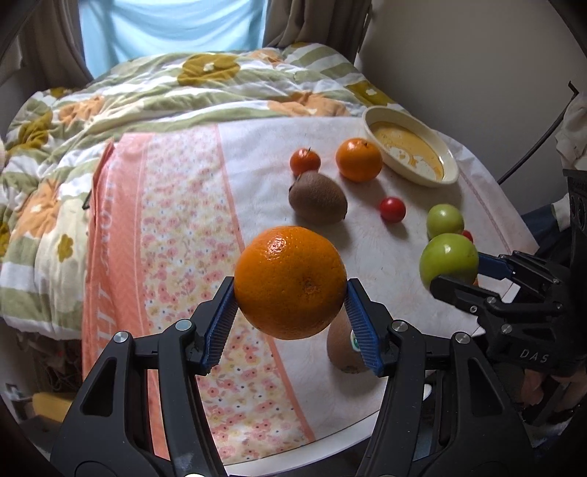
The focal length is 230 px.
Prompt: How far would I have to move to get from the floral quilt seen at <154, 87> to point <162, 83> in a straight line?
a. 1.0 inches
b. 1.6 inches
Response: b

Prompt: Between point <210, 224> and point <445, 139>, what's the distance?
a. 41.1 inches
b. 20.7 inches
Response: b

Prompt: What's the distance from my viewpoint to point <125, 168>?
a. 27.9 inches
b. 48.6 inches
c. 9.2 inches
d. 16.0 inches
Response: c

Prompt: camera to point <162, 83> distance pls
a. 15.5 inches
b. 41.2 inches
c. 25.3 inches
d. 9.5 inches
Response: c

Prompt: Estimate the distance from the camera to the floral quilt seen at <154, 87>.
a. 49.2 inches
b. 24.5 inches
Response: b

